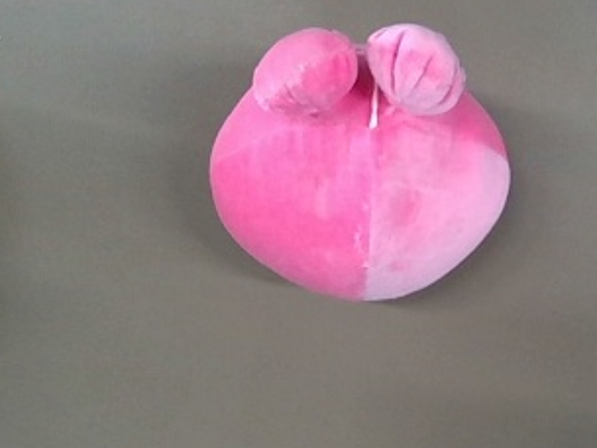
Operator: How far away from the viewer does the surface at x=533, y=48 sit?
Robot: 532 mm
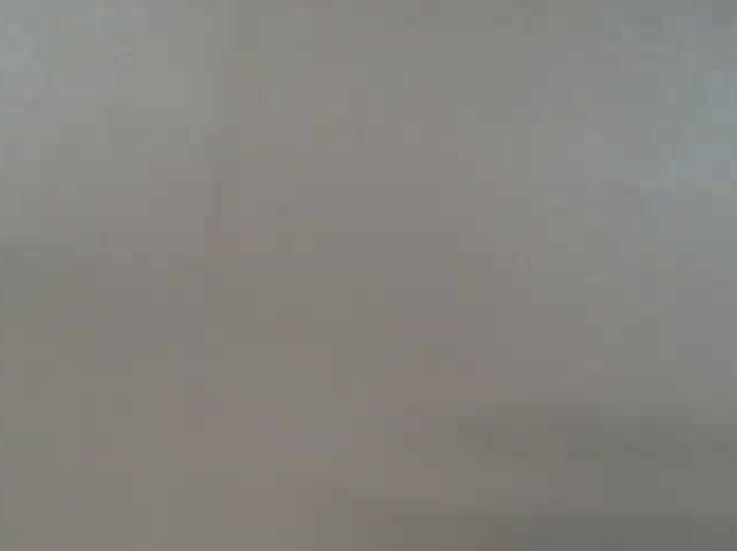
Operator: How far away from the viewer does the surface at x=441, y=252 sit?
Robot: 591 mm
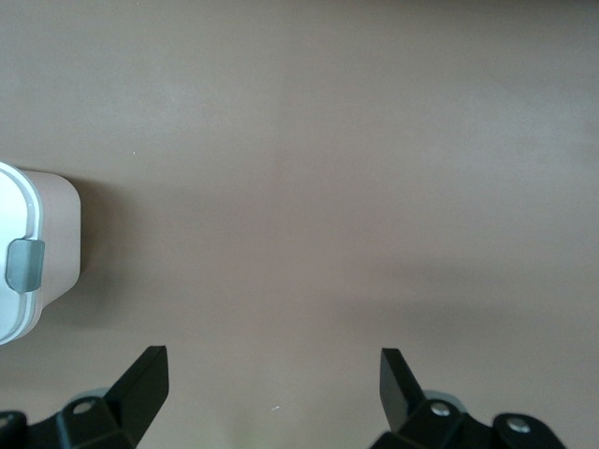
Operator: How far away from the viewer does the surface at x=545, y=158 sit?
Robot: 573 mm
